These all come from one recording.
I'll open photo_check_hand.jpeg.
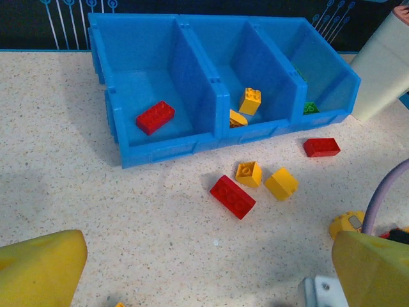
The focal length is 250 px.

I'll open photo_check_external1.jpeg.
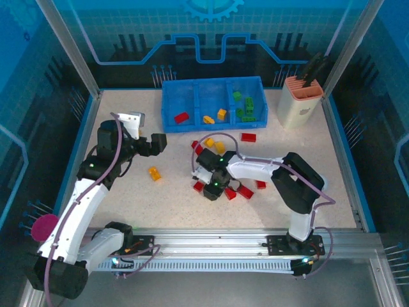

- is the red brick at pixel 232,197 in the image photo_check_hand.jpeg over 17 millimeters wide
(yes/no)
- Yes.
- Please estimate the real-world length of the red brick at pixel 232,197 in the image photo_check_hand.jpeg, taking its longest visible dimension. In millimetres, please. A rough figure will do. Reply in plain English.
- My estimate is 64 millimeters.
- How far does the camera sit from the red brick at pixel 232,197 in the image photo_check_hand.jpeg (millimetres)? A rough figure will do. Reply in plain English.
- That's 371 millimeters.
